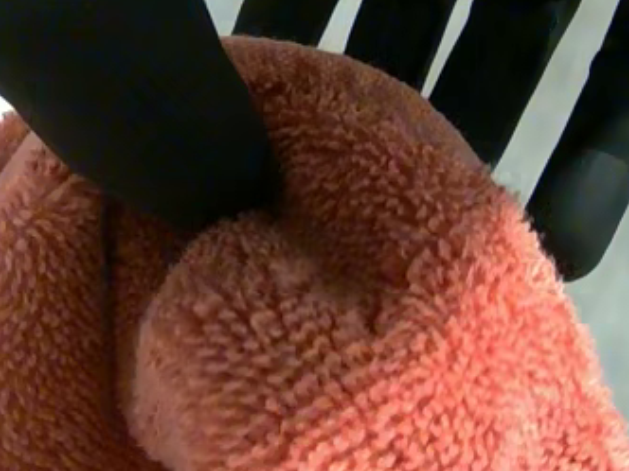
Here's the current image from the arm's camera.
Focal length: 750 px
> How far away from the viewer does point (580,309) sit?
About 652 millimeters.
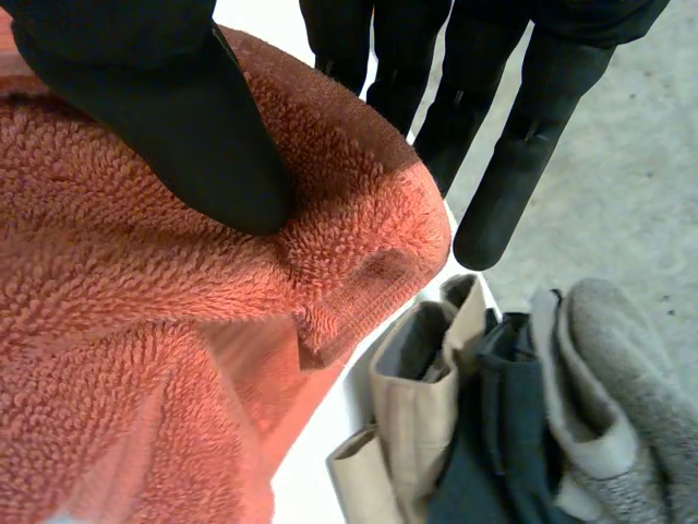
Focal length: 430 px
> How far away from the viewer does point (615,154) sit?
About 545 millimeters.
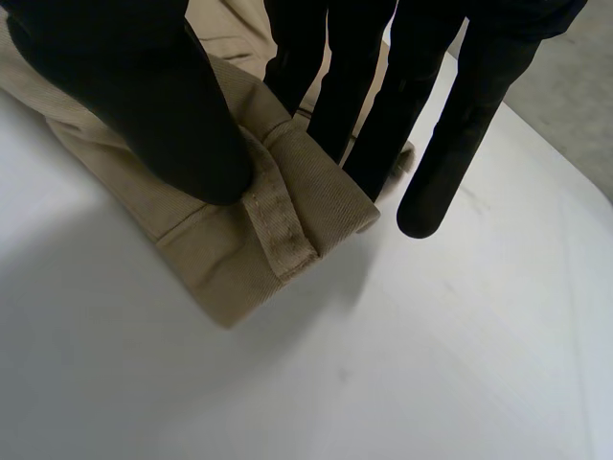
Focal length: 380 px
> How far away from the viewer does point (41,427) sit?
About 89 millimeters.
